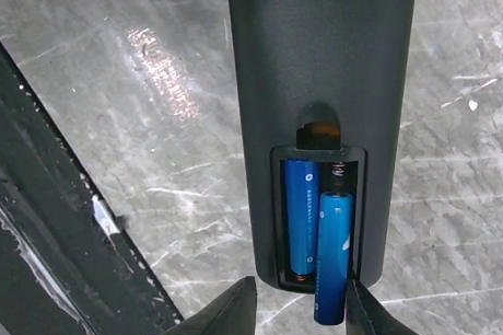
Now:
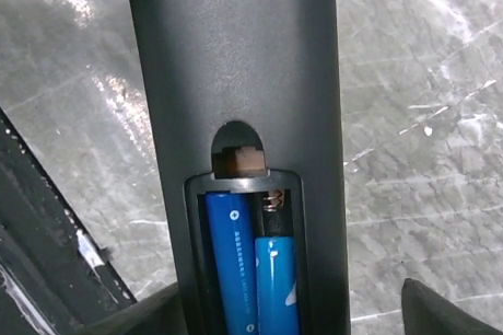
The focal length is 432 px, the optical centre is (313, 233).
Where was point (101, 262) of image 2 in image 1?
[116, 230]
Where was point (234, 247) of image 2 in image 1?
moved
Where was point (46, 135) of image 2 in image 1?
[61, 92]
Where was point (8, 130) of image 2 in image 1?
[21, 86]
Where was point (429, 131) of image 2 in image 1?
[473, 106]
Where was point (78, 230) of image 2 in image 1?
[93, 195]
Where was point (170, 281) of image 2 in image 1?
[187, 254]
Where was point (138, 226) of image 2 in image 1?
[155, 194]
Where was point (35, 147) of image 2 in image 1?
[50, 105]
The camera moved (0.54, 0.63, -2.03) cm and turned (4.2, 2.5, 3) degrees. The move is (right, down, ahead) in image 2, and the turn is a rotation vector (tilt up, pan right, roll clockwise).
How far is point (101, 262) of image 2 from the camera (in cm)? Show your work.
In image 1: (116, 230)
Lens distortion: small
With the camera's turn undone = (116, 230) rotated by (-4.2, -2.5, -3) degrees = (93, 273)
Parallax in y = 273 − 262 = 11 px
Pixels from centre = 273 − 233 = 40 px
Depth = (focal length × move down − pixels from centre × move ahead) / parallax = (432 × 0.63 − 40 × (-2.03)) / 11 = (272.16 − (-81.2)) / 11 = 353.36 / 11 = 32.1 cm
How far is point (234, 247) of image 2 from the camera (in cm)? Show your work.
In image 1: it moved, so can't triangulate
Depth ≈ 10.3 cm
